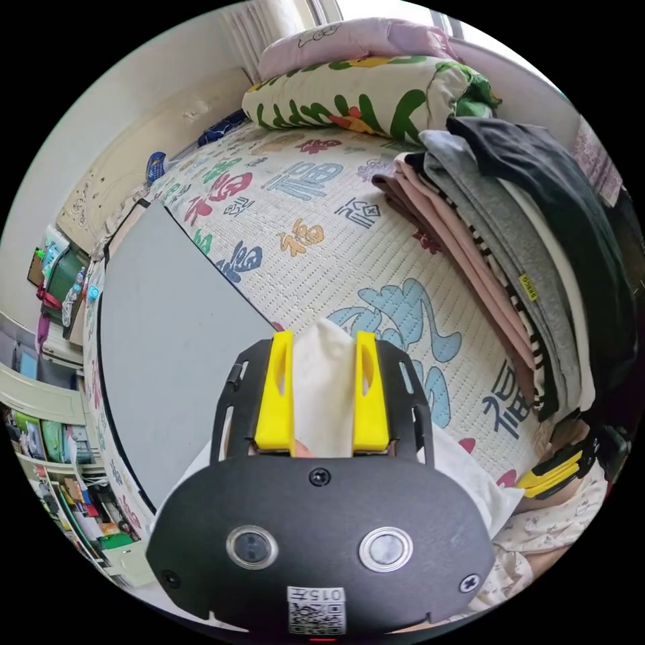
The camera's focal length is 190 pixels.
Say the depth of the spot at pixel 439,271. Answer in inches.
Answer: 16.7 in
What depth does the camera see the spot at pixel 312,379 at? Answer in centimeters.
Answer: 36.5 cm
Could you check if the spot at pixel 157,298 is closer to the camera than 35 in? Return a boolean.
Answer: true
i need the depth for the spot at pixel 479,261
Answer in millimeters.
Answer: 338 mm
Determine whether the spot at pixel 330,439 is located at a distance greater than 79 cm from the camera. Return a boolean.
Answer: false
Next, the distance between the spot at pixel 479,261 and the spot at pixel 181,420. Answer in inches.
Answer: 33.2 in
